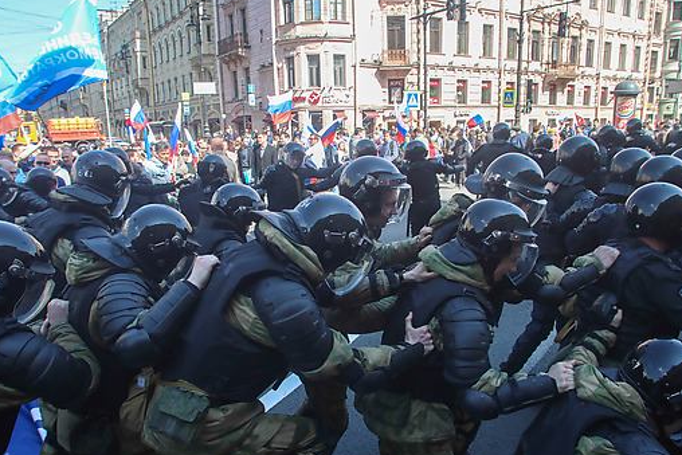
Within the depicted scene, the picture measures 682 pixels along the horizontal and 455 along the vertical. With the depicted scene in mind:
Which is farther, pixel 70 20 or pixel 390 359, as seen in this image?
pixel 70 20

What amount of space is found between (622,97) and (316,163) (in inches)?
1307

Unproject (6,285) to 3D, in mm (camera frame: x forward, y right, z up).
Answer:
(2038, -1328, -231)

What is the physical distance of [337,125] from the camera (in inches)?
578

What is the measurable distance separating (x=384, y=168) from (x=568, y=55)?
130 feet

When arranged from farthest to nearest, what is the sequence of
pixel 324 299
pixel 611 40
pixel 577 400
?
1. pixel 611 40
2. pixel 324 299
3. pixel 577 400

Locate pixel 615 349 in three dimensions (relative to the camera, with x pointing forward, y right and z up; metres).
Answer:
(2.91, 1.55, -0.69)

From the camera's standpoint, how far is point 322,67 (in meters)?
29.9

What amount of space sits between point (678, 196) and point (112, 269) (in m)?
3.13

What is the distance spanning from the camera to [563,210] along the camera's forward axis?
502cm

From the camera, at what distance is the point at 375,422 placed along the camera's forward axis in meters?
2.60

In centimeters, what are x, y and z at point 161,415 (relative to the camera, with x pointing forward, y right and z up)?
(223, -78, -83)

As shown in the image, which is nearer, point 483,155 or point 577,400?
point 577,400

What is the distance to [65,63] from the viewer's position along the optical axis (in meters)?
7.90

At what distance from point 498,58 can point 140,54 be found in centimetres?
3508

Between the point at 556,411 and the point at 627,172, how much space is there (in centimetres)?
374

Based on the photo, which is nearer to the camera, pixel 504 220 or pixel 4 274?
pixel 4 274

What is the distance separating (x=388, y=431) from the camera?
8.32 ft

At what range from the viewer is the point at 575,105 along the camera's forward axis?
130ft

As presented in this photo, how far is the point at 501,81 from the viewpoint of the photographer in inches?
1359

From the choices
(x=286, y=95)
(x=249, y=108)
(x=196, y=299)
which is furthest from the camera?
(x=249, y=108)

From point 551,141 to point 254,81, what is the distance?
28208 mm

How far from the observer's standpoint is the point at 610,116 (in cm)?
4215
